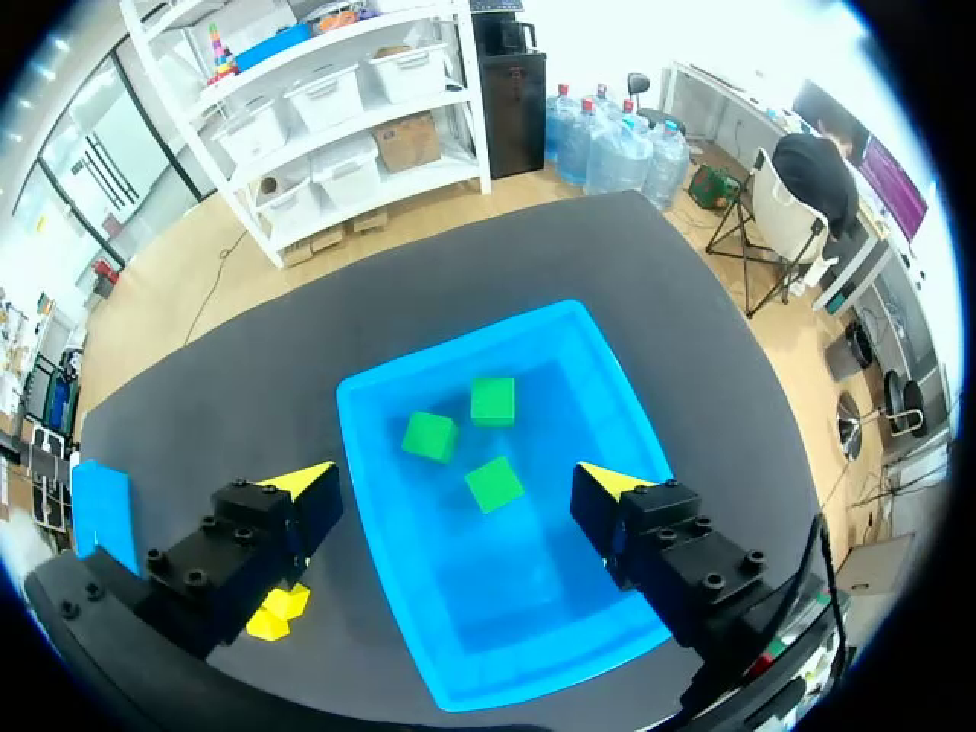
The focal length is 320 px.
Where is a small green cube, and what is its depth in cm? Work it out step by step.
Pixel: (432, 433)
Opposite edges: (424, 456), (437, 415)
Span in the image = √((437 - 424)² + (456 - 415)²) = 43 px
True span ≈ 3.0 cm
Distance from the camera = focal length × true span / span in the image = 320 × 3.0 / 43 = 22.3 cm
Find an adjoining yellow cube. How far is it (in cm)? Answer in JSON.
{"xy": [285, 603], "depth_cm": 16.4}
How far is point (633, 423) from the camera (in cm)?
16.7
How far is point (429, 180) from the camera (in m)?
1.308
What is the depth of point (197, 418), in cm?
27.8
